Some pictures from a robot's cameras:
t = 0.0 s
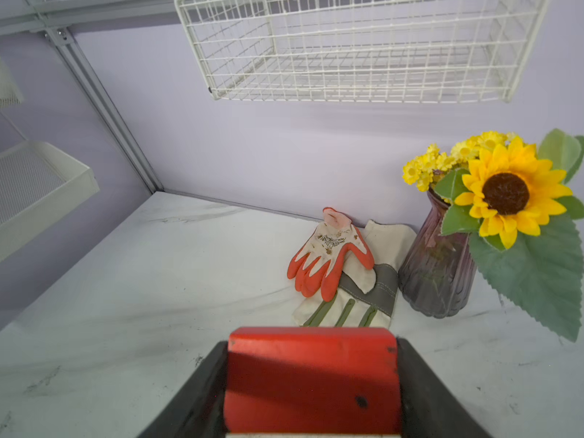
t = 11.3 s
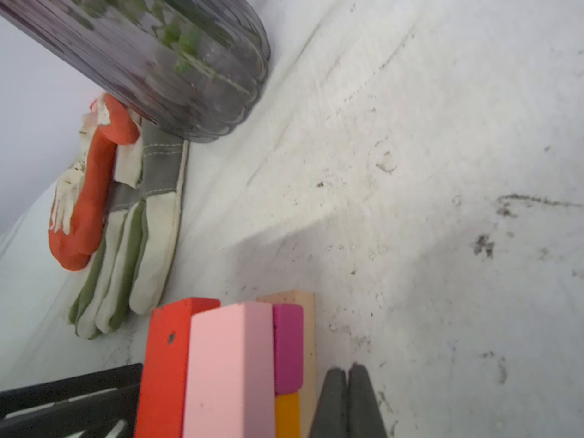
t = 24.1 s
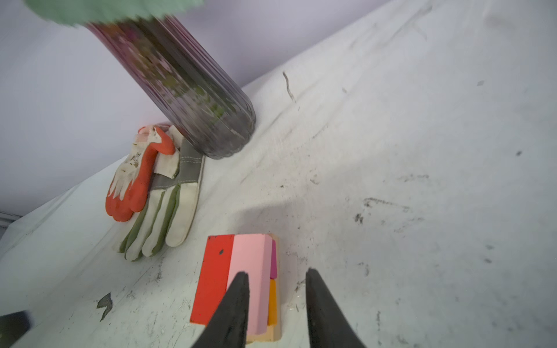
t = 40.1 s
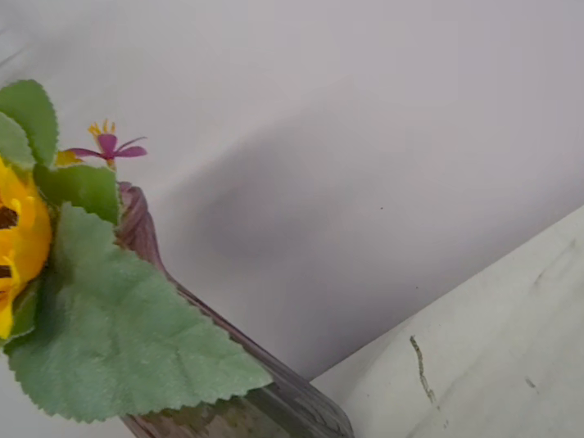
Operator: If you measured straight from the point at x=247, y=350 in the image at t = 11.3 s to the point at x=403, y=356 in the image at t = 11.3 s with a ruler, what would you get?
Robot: around 5.7cm
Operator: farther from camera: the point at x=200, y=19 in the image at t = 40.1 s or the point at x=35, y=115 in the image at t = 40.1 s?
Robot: the point at x=200, y=19 in the image at t = 40.1 s
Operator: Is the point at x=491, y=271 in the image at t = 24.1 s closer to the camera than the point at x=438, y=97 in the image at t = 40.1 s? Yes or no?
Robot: yes
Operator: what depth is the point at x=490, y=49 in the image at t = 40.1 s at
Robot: around 38.8cm
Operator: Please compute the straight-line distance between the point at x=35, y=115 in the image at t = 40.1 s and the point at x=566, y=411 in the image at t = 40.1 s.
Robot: around 29.7cm
